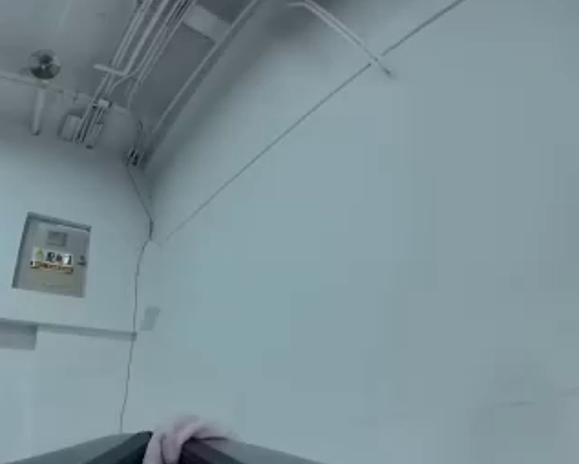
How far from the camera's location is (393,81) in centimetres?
103.0

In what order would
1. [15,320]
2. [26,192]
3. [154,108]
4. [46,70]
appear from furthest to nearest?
[154,108] → [26,192] → [46,70] → [15,320]

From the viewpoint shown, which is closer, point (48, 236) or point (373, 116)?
point (373, 116)

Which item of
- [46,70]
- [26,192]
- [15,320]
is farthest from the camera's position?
[26,192]

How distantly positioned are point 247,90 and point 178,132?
718 mm

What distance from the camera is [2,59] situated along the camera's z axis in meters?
1.05

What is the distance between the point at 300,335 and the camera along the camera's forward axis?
960 millimetres

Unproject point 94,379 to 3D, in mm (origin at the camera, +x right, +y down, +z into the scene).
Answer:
(-1057, 827, 1135)

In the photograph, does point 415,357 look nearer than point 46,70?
Yes

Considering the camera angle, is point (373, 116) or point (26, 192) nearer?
point (373, 116)

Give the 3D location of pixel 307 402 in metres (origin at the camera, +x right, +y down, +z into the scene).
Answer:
(0.097, 0.550, 0.847)

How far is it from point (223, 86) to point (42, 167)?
4.526 ft

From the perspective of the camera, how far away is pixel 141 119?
190.9 cm

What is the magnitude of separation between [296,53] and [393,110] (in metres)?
0.67

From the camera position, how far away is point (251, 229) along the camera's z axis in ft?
4.17

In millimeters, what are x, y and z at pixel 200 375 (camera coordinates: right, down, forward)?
(-396, 695, 1180)

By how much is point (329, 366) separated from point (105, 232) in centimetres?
164.0

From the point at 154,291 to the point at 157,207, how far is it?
68.7cm

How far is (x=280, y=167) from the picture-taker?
4.173ft

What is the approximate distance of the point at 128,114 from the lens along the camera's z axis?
1.82 m

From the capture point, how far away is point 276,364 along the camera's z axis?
0.97 metres

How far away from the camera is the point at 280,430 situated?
33.66 inches

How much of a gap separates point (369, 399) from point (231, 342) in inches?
24.71
